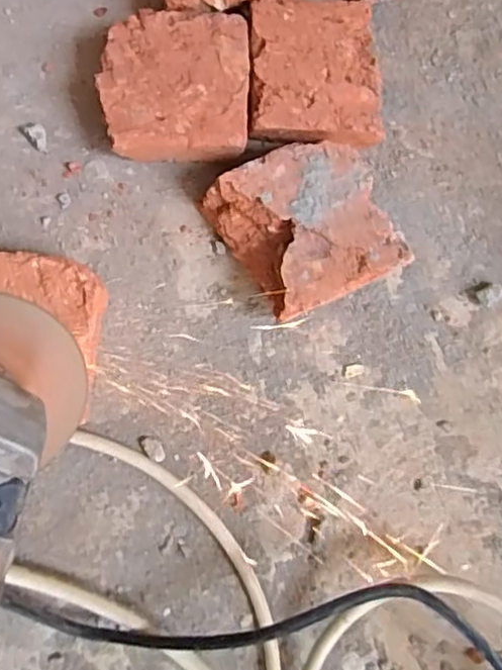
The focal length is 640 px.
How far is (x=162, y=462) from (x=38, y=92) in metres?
0.284

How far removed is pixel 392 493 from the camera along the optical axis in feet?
1.516

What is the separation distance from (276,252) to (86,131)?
0.172 m

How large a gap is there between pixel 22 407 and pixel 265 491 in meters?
0.240

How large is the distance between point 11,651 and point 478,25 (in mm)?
543

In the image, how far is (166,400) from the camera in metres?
0.451

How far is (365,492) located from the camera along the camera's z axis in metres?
0.460

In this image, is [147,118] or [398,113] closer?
[147,118]

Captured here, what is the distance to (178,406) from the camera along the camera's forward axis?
451 mm

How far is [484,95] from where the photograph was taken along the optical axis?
482mm

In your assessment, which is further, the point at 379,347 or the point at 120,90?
the point at 379,347

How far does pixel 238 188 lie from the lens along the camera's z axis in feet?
1.353

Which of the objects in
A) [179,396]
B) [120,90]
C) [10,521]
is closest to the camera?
[10,521]

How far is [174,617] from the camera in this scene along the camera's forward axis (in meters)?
0.438

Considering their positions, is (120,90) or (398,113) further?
(398,113)

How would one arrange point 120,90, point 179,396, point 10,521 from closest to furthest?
point 10,521, point 120,90, point 179,396

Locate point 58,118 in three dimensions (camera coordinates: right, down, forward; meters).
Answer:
(-0.148, -0.165, 0.456)

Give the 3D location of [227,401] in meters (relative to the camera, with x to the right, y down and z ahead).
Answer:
(-0.017, 0.040, 0.456)

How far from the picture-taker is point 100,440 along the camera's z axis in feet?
1.430

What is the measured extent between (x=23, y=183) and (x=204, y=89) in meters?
0.153

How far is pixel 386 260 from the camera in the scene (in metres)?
0.419

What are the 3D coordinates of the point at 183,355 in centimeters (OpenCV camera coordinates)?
(-4.8, 1.0, 45.5)

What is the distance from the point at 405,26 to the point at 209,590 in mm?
426
